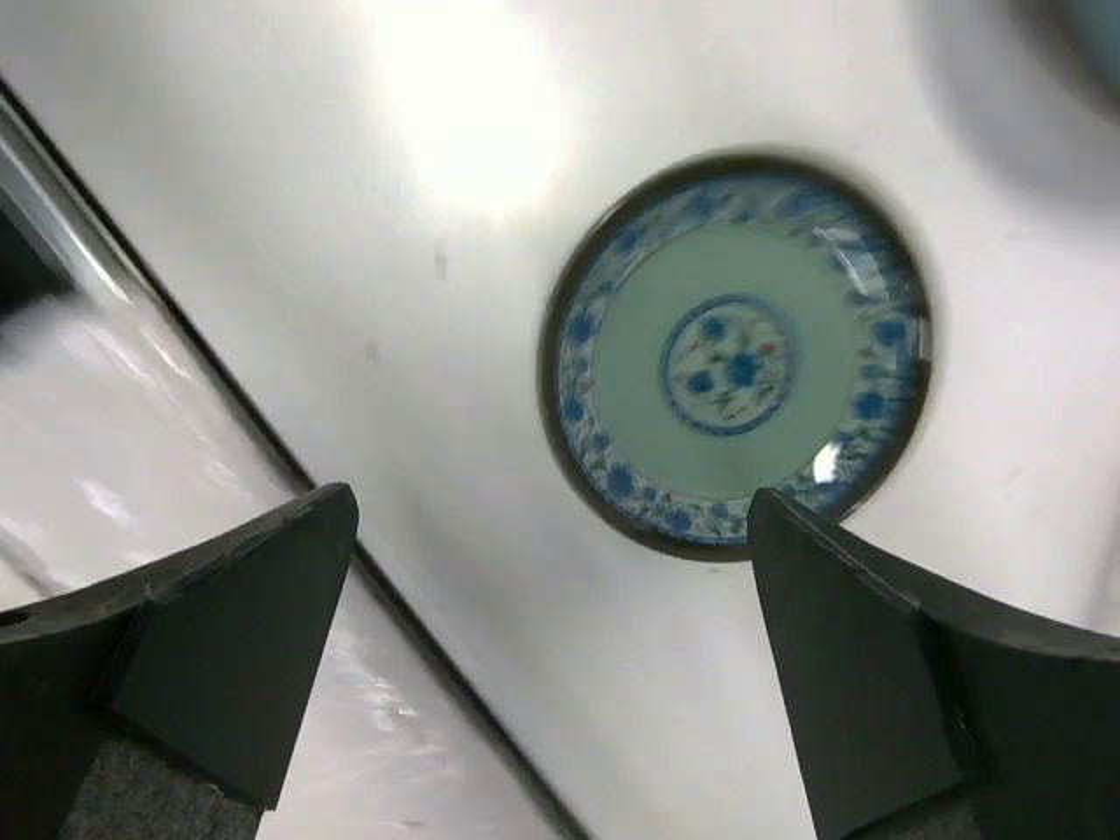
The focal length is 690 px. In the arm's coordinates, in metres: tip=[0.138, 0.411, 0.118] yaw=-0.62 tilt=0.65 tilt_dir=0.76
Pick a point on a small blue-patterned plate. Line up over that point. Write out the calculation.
Small blue-patterned plate: at (737, 342)
Where the gripper would land: (520, 396)
Error right in the picture: about 0.083 m
Error up in the picture: about 0.020 m
Picture right, in the arm's axes = (cos(yaw), sin(yaw)) = (cos(-0.62), sin(-0.62)) = (0.814, -0.581)
Picture up, in the arm's axes = (-sin(yaw), cos(yaw)) = (0.581, 0.814)
Move = error right * picture right + error up * picture up = 0.083 * (0.814, -0.581) + 0.020 * (0.581, 0.814) = (0.079, -0.032) m
Target = tip + move = (0.138, 0.411) + (0.079, -0.032) = (0.217, 0.379) m
Length of the move = sqrt(0.079^2 + (-0.032)^2) = 0.085 m
Already lined up (within 0.02 m)? 0.085 >= 0.02, so no
